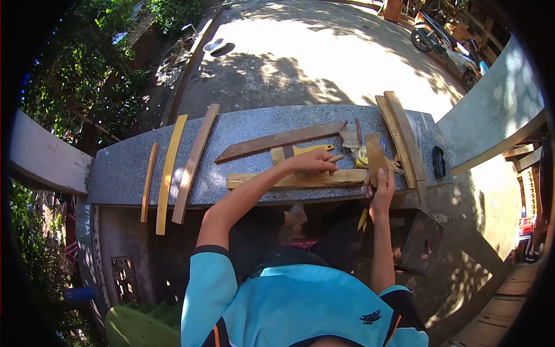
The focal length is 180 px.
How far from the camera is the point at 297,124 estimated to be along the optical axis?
0.528 metres

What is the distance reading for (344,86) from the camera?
169.7 centimetres

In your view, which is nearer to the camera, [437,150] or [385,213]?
[385,213]

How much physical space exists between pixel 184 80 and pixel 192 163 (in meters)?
2.121

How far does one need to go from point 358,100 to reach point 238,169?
5.578 ft

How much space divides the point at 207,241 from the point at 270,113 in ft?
1.427

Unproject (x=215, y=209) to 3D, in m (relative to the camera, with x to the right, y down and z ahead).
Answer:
(-0.118, 0.056, 0.303)

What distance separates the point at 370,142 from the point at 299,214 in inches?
22.20

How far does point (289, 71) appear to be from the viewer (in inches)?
69.11

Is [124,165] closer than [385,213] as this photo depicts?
No

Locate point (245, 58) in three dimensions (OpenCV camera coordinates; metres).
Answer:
(-0.465, -1.568, 1.879)

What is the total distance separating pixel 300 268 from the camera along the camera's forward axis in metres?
0.387

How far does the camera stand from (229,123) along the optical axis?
544mm

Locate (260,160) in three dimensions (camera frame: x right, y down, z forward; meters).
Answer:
(-0.058, -0.053, 0.502)

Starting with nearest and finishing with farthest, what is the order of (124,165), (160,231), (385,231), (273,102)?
(385,231) → (160,231) → (124,165) → (273,102)

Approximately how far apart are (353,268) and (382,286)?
21.0 cm

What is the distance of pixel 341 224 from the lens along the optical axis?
661 mm

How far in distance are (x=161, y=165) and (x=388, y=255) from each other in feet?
2.417

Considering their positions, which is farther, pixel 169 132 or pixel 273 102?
pixel 273 102

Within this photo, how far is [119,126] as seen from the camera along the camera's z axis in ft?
6.243

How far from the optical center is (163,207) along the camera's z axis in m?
0.485

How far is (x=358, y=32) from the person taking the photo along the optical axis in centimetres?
211.1

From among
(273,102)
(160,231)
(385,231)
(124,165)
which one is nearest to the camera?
(385,231)
